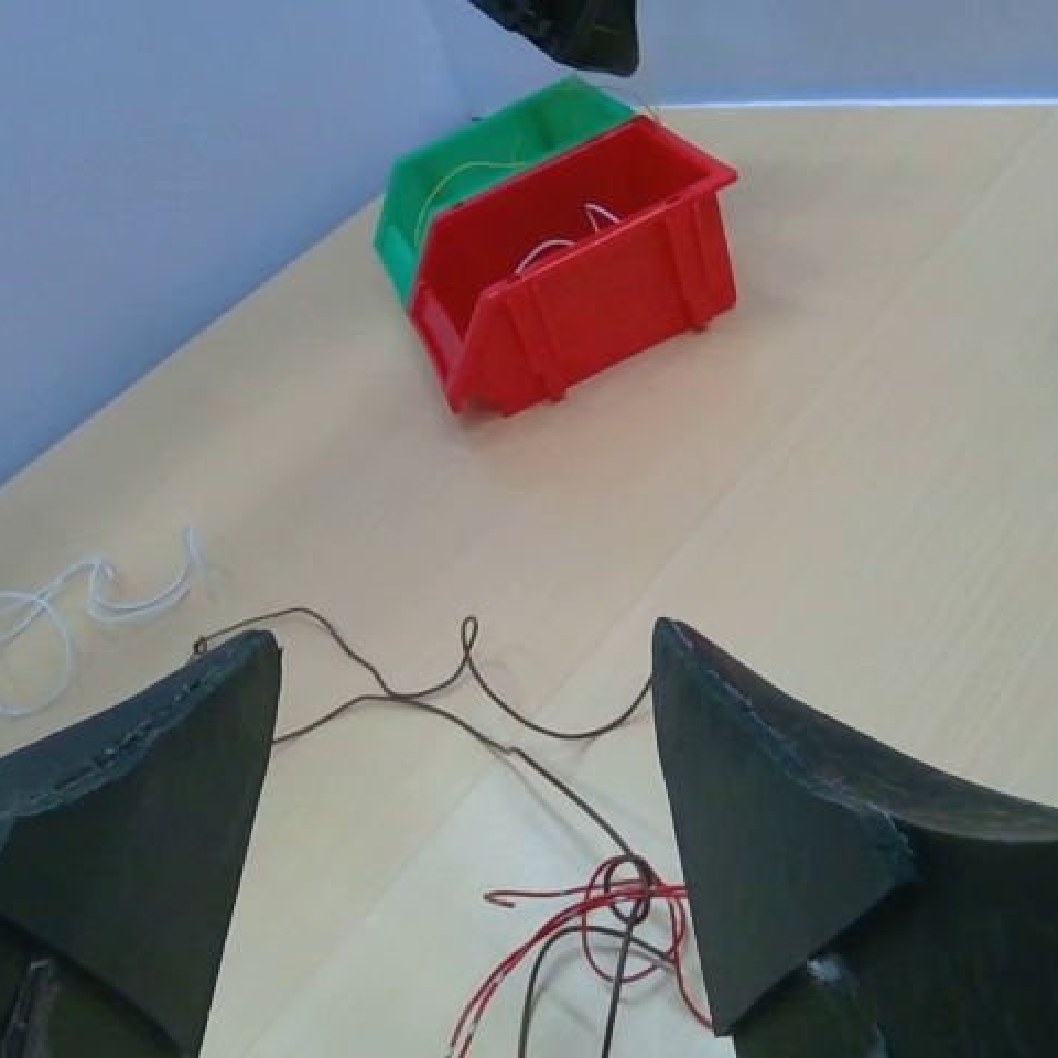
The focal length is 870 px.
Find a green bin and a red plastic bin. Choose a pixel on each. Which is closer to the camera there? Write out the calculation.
Green bin: at (556, 120), depth ≈ 60.5 cm
Red plastic bin: at (512, 336), depth ≈ 44.1 cm
Comparison: 44.1 < 60.5
Closer: red plastic bin
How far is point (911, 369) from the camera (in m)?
0.401
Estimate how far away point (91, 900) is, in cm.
8.0
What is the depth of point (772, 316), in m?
0.465
